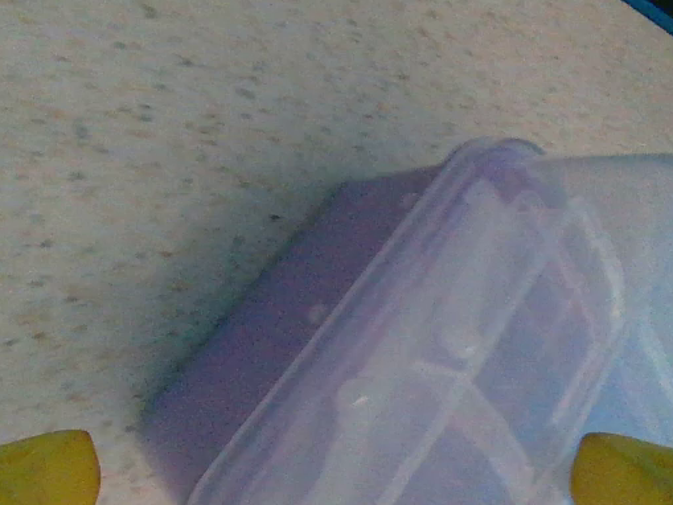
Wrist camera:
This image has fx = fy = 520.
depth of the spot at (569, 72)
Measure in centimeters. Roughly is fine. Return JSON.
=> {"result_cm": 30}
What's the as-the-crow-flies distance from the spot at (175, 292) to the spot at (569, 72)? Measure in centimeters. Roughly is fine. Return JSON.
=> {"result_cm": 26}
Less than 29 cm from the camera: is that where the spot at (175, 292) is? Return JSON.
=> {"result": true}
